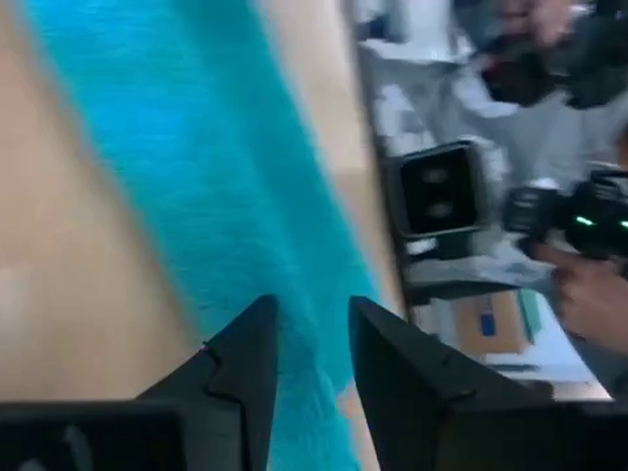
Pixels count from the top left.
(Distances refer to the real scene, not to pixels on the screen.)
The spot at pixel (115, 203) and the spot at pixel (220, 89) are 5 cm apart.
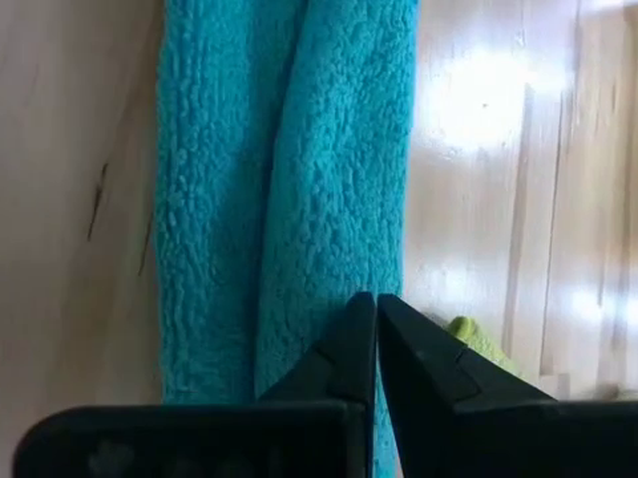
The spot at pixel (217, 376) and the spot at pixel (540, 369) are 20 cm apart.
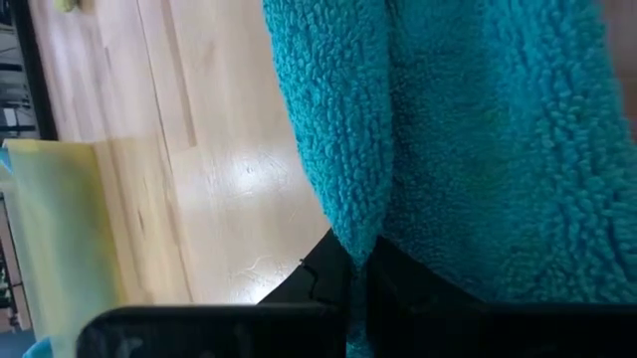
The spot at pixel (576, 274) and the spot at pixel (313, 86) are 8 cm apart.
